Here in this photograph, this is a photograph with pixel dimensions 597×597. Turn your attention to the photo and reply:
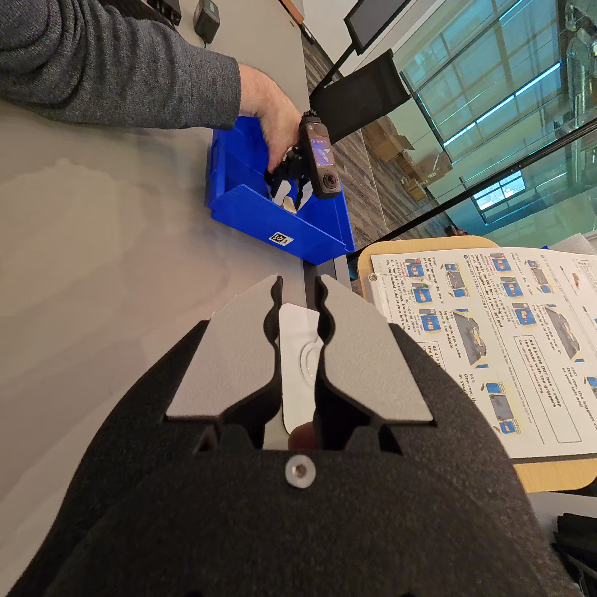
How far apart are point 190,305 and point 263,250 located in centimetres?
19.2

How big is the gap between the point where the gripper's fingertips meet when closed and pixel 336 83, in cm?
161.6

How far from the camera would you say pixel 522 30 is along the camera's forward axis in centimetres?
402.2

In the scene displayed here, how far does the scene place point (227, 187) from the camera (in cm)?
47.5

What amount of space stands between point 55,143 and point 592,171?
5.653 meters

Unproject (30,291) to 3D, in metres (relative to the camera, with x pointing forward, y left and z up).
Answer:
(0.240, 0.257, 0.007)

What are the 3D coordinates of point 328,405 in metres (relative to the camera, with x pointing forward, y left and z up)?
(0.071, -0.009, -0.030)

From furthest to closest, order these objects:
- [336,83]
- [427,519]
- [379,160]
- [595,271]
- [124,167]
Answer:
[379,160]
[336,83]
[595,271]
[124,167]
[427,519]

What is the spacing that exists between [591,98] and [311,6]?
4460 mm

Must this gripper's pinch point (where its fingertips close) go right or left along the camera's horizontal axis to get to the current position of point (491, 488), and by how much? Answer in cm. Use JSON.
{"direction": "right", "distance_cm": 3.8}

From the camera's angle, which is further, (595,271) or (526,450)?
(595,271)

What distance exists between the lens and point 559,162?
3.943m

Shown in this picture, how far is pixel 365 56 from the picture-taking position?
4172 millimetres

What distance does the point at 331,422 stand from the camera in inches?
2.96

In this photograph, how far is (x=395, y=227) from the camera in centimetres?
366.8

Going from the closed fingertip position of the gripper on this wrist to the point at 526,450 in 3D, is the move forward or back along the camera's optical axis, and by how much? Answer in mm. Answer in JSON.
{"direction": "forward", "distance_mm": 143}

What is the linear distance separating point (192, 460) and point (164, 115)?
16.60 inches

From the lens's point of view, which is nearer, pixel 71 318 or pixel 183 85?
pixel 71 318

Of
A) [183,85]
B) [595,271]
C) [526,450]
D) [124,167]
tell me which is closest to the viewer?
[526,450]

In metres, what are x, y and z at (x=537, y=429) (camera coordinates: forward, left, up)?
(0.295, -0.282, -0.154)

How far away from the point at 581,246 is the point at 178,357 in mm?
1704

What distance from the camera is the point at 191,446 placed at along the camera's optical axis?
0.185 ft

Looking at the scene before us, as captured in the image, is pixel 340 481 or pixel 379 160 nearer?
pixel 340 481

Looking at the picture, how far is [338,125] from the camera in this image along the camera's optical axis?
1.161 m

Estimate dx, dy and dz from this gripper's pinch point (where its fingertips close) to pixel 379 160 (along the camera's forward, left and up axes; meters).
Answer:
(4.244, -1.413, 2.399)

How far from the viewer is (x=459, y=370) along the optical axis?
32.4 cm

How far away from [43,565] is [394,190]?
16.793ft
